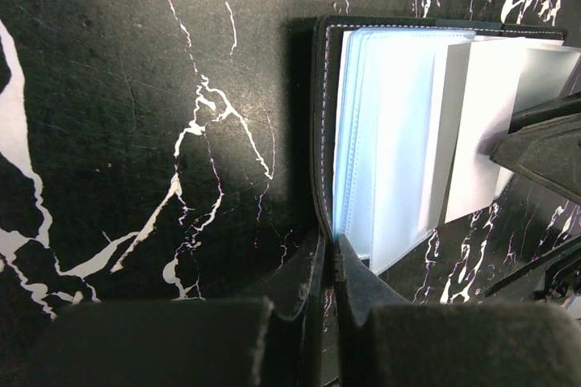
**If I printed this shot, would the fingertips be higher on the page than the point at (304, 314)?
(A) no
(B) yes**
B

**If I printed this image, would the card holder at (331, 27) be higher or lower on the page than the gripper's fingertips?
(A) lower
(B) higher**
B

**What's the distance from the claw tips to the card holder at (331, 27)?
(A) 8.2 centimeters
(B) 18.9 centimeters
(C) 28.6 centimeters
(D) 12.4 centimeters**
A

